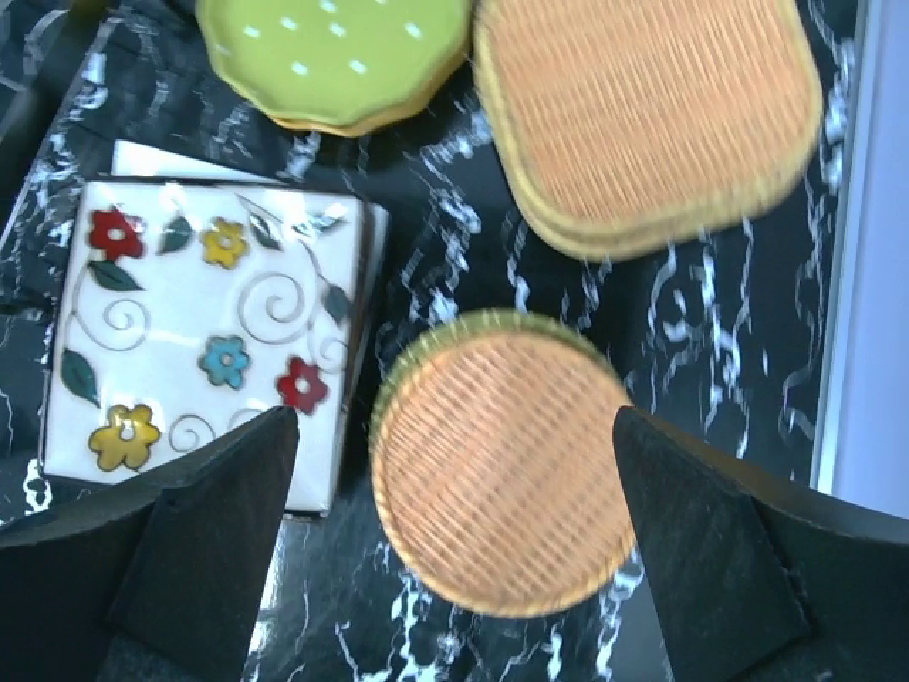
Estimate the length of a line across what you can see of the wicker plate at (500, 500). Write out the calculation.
Real span ≈ 19.6 cm
Edge pixels: (494, 311), (507, 616)
Span in pixels = √((507 − 494)² + (616 − 311)²) = 305 px
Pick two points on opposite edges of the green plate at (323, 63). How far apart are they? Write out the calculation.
Real span ≈ 17.4 cm
Edge pixels: (212, 64), (459, 64)
Span in pixels = 459 − 212 = 247 px
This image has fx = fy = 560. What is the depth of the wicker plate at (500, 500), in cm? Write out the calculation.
Distance = focal length × real span / span in pixels = 560 × 19.6 / 305 = 36.0 cm
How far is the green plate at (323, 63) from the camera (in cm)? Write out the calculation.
Distance = focal length × real span / span in pixels = 560 × 17.4 / 247 = 39.4 cm
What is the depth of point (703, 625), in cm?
9.5
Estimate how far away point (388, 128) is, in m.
0.416
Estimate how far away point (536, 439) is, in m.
0.379
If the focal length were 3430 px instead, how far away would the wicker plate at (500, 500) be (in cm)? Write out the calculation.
Distance = focal length × real span / span in pixels = 3430 × 19.6 / 305 = 220.4 cm
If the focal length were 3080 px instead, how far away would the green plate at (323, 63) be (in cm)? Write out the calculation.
Distance = focal length × real span / span in pixels = 3080 × 17.4 / 247 = 217.0 cm
